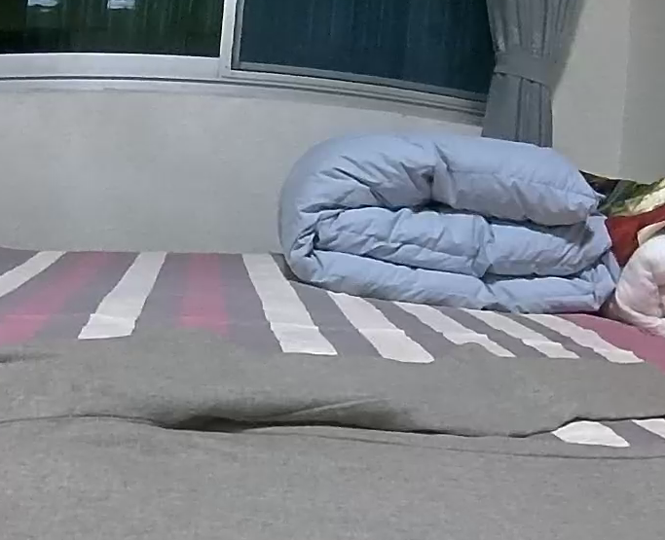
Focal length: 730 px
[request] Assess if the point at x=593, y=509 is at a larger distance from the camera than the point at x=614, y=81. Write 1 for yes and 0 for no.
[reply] 0
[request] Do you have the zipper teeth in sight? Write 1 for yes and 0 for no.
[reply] 0
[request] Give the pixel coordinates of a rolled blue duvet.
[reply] x=444, y=225
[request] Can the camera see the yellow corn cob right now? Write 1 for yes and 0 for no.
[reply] 0
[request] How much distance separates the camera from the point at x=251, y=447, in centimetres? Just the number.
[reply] 44.5
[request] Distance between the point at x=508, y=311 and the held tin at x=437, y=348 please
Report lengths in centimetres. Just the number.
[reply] no held tin visible
